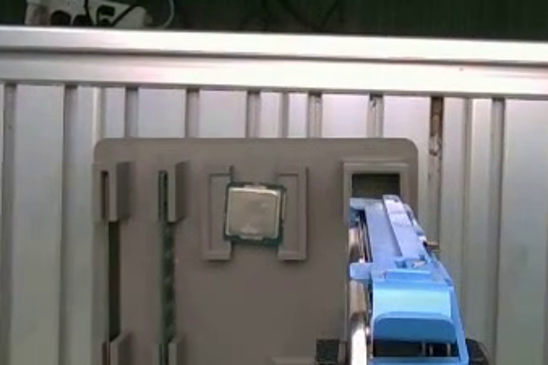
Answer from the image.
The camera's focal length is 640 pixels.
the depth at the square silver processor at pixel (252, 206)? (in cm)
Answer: 39.9
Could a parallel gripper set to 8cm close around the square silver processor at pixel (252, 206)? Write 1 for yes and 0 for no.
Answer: 1
